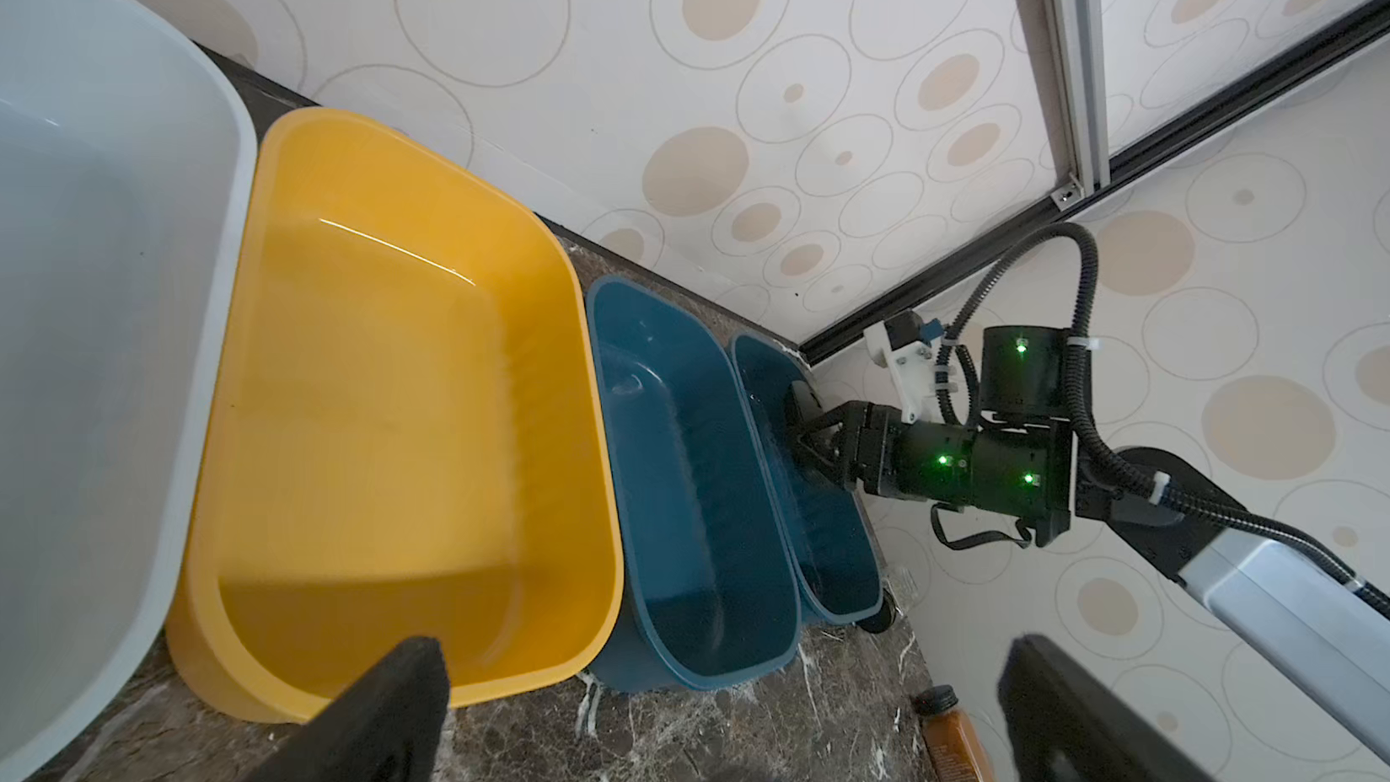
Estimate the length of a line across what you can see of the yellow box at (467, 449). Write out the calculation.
True span ~ 16.0 cm
Edge pixels: (214, 399), (609, 477)
Span in pixels = sqrt((609 - 214)**2 + (477 - 399)**2) = 403 px
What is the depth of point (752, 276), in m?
0.709
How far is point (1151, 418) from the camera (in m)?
0.666
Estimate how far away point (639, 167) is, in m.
0.508
